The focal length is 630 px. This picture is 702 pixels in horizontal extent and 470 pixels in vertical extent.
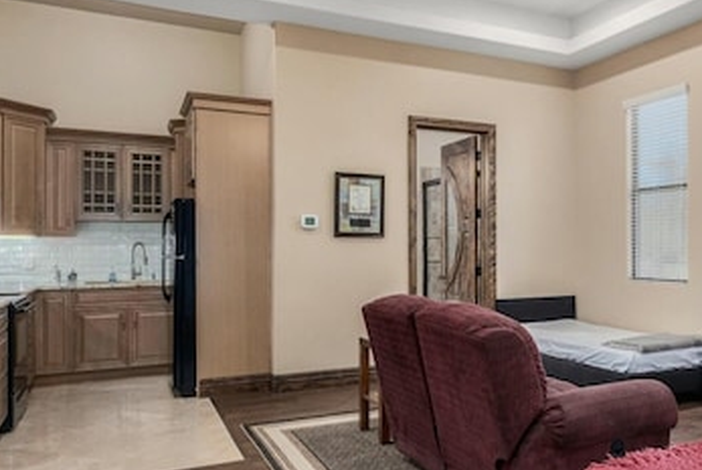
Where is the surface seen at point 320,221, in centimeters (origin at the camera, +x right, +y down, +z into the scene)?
(-24, -12, 576)

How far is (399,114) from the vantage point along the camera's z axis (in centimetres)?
602

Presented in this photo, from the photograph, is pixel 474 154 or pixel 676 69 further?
pixel 474 154

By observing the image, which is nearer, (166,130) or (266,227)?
(266,227)

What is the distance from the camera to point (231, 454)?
3.95 metres

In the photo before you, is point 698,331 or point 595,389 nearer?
point 595,389

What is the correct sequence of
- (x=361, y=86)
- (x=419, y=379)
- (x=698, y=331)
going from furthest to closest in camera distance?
(x=361, y=86)
(x=698, y=331)
(x=419, y=379)

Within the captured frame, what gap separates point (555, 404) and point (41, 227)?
5531 mm

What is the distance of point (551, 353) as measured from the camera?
16.1 ft

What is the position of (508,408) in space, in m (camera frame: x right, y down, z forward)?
(0.63, 0.69, 2.42)

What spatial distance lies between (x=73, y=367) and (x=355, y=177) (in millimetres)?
3117

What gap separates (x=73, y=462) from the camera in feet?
12.9

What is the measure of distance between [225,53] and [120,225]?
2168 mm

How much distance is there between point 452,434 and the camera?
289 cm

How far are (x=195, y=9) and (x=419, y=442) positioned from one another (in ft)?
13.1

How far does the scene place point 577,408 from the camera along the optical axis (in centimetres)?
242

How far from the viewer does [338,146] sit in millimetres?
5827

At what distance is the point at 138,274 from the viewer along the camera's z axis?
7047 mm

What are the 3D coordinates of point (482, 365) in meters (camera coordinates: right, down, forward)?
(0.52, 0.52, 2.42)

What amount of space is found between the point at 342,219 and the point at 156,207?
86.0 inches

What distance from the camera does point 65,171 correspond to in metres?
6.58

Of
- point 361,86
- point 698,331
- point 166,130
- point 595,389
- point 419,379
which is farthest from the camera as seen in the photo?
point 166,130

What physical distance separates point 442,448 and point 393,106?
12.2 ft
